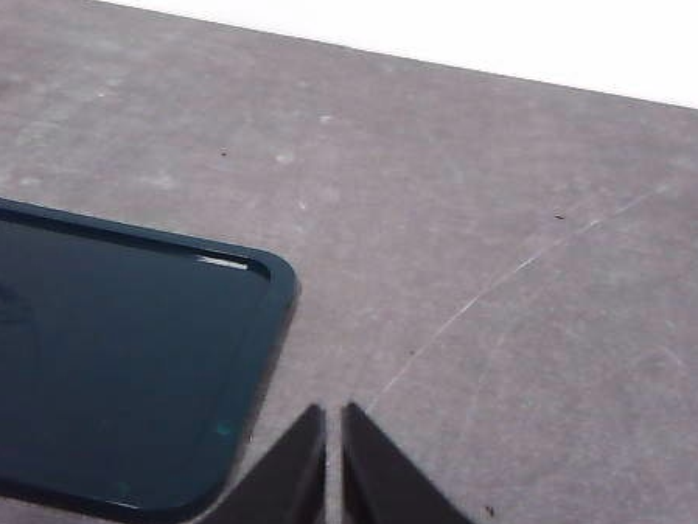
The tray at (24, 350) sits 284 millimetres from the camera.
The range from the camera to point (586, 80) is 682 millimetres.
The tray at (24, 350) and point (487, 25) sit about 532 millimetres from each other.
